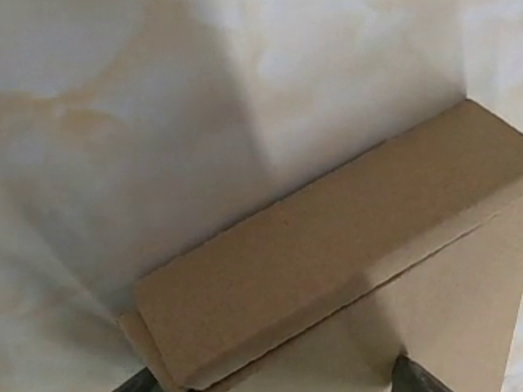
How far away is the box at (275, 327) from the hand's fingertips? -> 34 mm.
